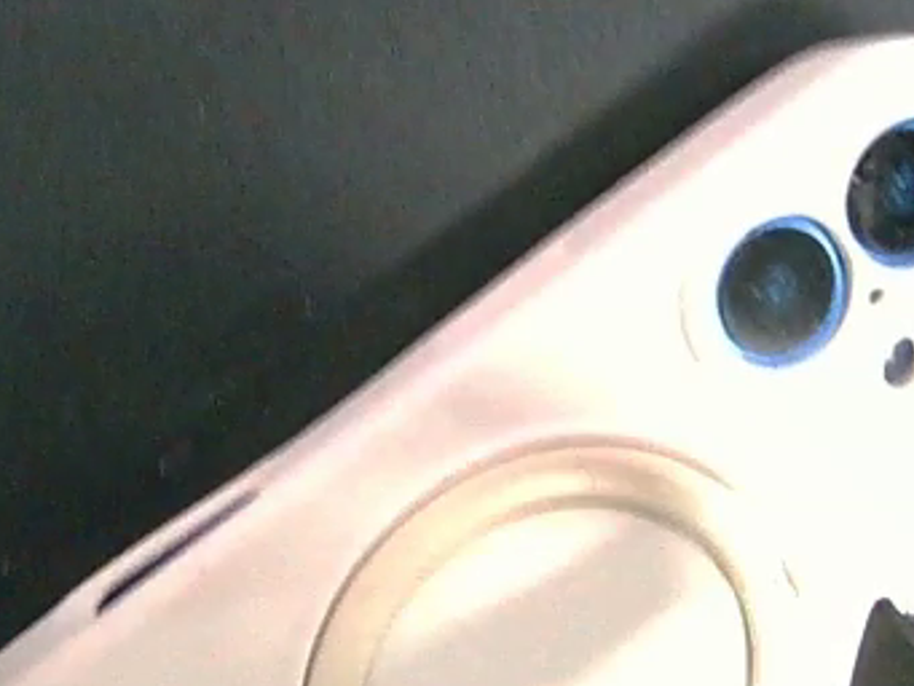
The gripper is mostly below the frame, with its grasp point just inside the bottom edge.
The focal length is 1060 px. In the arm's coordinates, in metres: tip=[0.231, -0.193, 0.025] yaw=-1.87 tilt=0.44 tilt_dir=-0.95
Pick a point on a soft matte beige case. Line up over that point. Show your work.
Soft matte beige case: pixel (499, 673)
Where the gripper would land: (351, 642)
Gap right in the picture ≈ 0.015 m
Gap up in the picture ≈ -0.005 m
Picture right, in the arm's axes = (cos(yaw), sin(yaw)) = (cos(-1.87), sin(-1.87)) = (-0.295, -0.956)
Picture up, in the arm's axes = (-sin(yaw), cos(yaw)) = (0.956, -0.295)
Move = gap right · picture right + gap up · picture up = 0.015 · (-0.295, -0.956) + (-0.005) · (0.956, -0.295) = (-0.009, -0.013) m
New position = tip + move = (0.231, -0.193) + (-0.009, -0.013) = (0.222, -0.206) m
Length of the move = √((-0.009)² + (-0.013)²) = 0.016 m
Already lined up (within 0.02 m)? 0.016 < 0.02, so yes
